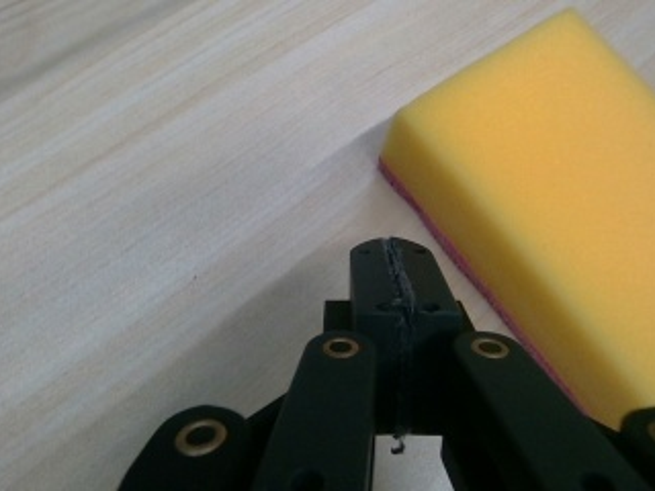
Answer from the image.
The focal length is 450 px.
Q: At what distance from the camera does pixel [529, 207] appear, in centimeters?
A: 11.2 cm
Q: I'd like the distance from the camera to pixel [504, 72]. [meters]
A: 0.124 m
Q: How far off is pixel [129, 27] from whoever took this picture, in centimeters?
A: 14.7 cm
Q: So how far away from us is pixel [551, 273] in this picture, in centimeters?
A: 10.8 cm
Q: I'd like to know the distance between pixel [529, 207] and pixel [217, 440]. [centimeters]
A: 9.3 cm
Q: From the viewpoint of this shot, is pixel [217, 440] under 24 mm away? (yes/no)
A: no
